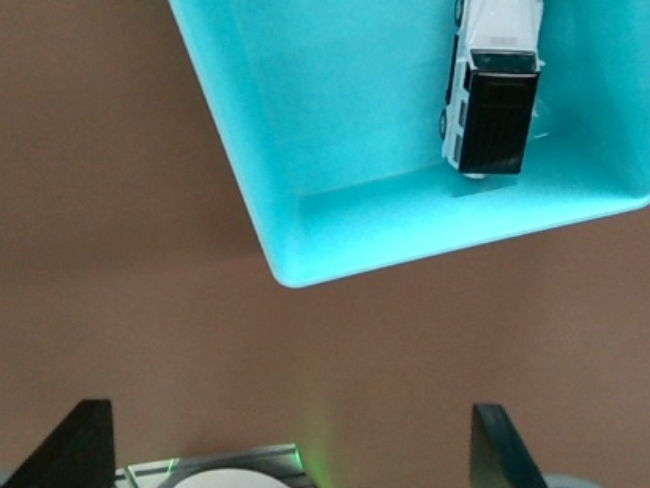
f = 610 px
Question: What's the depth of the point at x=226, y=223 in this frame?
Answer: 48.2 cm.

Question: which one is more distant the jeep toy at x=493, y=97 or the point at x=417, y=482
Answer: The point at x=417, y=482.

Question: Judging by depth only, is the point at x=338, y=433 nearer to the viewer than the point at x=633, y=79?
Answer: No.

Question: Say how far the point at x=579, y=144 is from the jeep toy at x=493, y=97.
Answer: 10.0 cm.

